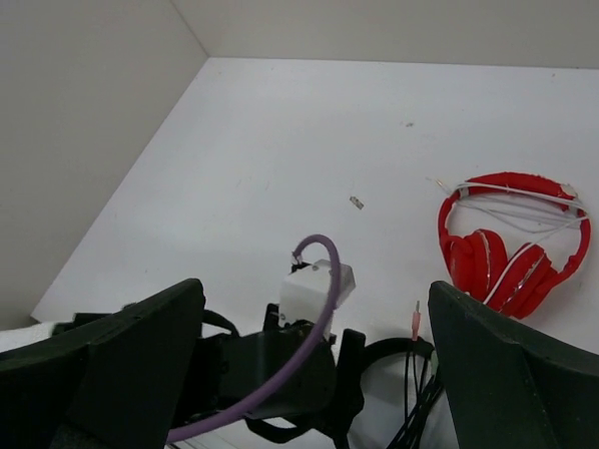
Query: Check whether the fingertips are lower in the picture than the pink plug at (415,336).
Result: No
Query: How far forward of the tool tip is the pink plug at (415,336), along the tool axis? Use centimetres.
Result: 12.6 cm
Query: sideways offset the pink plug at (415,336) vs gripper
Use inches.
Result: Right: 4.1 in
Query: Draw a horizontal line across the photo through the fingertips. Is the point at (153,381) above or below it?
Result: Below
